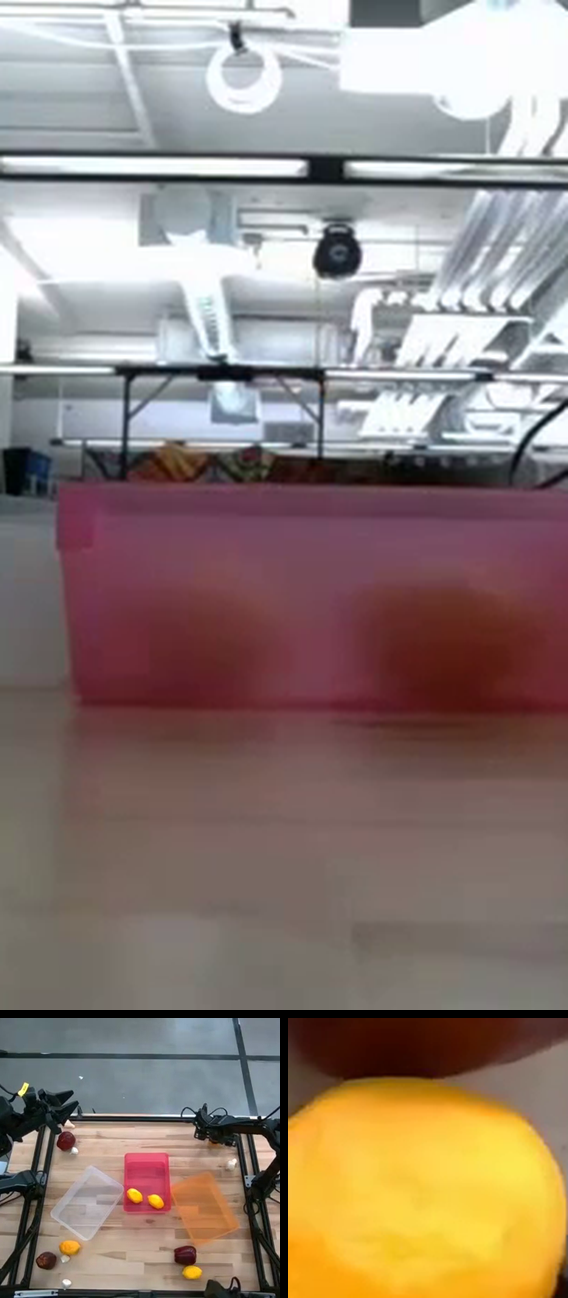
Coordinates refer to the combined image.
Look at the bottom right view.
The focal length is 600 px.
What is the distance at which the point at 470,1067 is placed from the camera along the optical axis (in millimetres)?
115

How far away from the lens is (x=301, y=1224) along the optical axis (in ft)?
0.26

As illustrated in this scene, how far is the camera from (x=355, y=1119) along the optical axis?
0.298 feet

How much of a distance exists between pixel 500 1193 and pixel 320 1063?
4.7cm

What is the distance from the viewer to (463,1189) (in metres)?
0.09

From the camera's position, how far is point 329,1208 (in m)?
0.08

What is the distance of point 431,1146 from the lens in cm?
9.1

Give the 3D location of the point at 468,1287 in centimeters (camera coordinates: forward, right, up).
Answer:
(8.4, 0.5, -1.7)

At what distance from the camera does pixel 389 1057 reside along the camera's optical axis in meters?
0.11

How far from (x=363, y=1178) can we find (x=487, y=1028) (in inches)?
1.30

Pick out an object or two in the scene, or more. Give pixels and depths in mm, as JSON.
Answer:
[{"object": "yellow-orange lemon-like fruit", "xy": [357, 1286], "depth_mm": 79}]

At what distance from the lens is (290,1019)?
0.11 meters

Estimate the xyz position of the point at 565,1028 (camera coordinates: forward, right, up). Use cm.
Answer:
(11.4, 2.2, 2.2)
